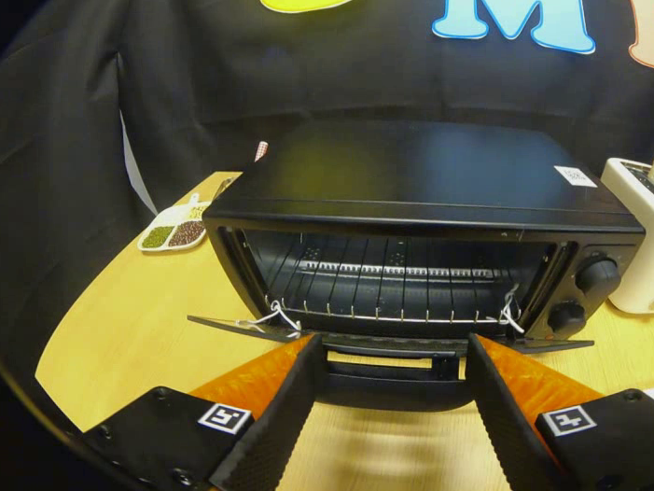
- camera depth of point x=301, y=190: 21.4 centimetres
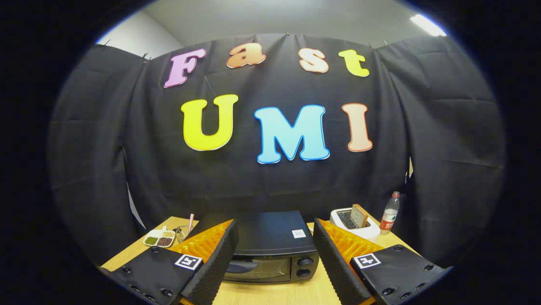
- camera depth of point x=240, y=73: 77.4 centimetres
